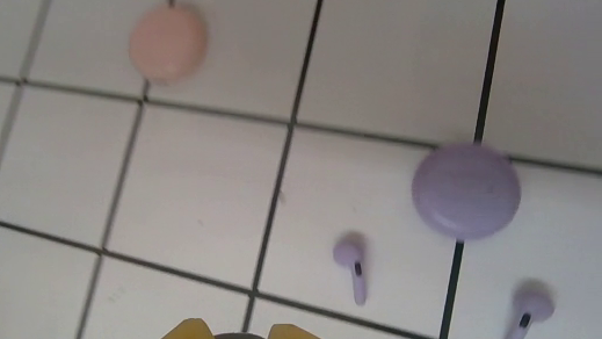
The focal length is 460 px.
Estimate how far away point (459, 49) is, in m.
0.253
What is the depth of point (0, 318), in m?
0.295
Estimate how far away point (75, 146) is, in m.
0.305
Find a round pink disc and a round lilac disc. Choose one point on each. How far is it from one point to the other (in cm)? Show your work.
Round pink disc: pixel (168, 42), depth ≈ 28.4 cm
Round lilac disc: pixel (465, 190), depth ≈ 22.0 cm
Gap across the image ≈ 17.8 cm
Depth gap = 28.4 - 22.0 = 6.4 cm
Straight-line distance = sqrt(gap across the image^2 + depth gap^2) = sqrt(17.8^2 + 6.4^2) = 18.9 cm
